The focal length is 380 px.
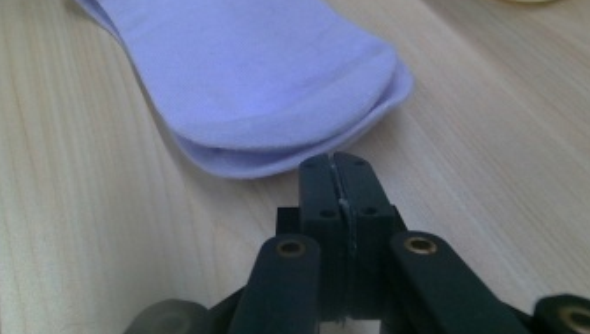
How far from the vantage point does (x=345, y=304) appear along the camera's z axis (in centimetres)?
7.2

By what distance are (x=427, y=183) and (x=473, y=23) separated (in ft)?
0.262

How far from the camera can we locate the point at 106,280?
119mm

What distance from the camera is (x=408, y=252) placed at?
0.064m

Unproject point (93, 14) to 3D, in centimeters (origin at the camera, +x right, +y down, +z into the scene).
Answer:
(-9.6, -7.3, 18.1)

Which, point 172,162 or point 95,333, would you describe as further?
point 172,162

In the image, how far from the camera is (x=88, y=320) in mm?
113

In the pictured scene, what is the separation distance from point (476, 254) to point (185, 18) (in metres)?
0.146

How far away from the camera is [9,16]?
0.628ft

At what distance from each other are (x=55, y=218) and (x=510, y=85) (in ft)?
0.563

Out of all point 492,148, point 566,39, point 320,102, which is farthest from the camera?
point 566,39

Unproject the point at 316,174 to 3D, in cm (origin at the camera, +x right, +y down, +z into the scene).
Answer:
(0.5, 0.2, 8.6)

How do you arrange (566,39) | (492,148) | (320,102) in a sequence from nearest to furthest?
1. (320,102)
2. (492,148)
3. (566,39)

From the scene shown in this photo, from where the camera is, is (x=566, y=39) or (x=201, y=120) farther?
(x=566, y=39)

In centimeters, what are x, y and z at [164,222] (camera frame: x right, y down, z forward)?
(-4.4, 1.8, 12.8)

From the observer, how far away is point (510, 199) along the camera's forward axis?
121mm

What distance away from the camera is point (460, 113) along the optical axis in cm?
13.8

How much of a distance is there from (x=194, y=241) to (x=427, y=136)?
0.287 ft

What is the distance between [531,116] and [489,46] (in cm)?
3.6

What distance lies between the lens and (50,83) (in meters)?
0.166

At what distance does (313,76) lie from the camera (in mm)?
134

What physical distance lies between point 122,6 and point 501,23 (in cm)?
16.7
